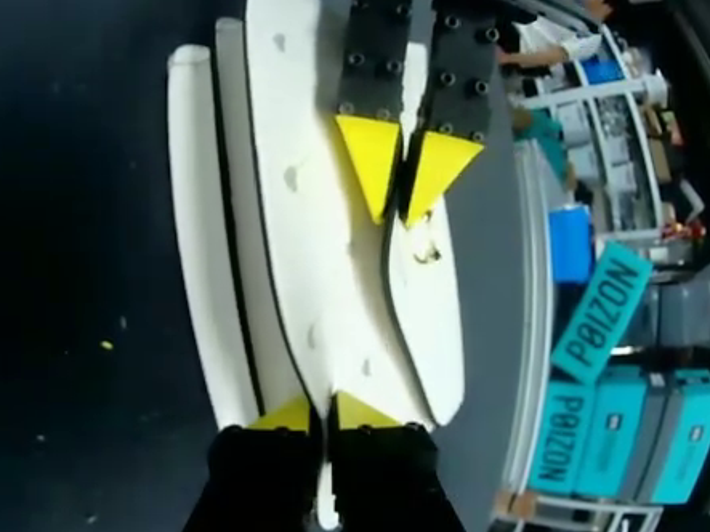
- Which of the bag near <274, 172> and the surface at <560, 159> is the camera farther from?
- Looks like the surface at <560, 159>.
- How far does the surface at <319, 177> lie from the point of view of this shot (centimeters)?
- It's roughly 11.1 cm from the lens.
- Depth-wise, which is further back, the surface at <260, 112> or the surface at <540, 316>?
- Farther: the surface at <540, 316>
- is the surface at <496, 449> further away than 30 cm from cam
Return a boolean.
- true
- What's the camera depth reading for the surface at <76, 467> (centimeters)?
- 7.7 cm.
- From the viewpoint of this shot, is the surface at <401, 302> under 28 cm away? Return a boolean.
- true
